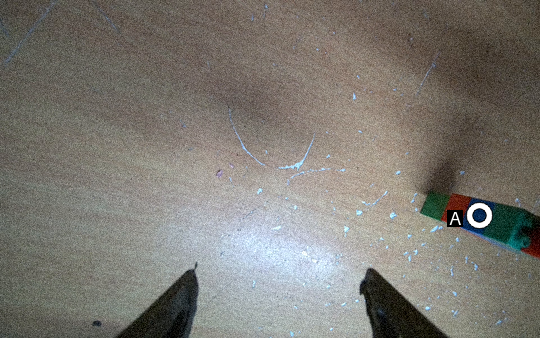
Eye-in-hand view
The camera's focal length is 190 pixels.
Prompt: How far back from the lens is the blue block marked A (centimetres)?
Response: The camera is separated from the blue block marked A by 18.6 centimetres.

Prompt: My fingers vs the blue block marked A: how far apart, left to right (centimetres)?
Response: The sideways correction needed to align the end effector with the blue block marked A is 20.3 centimetres right.

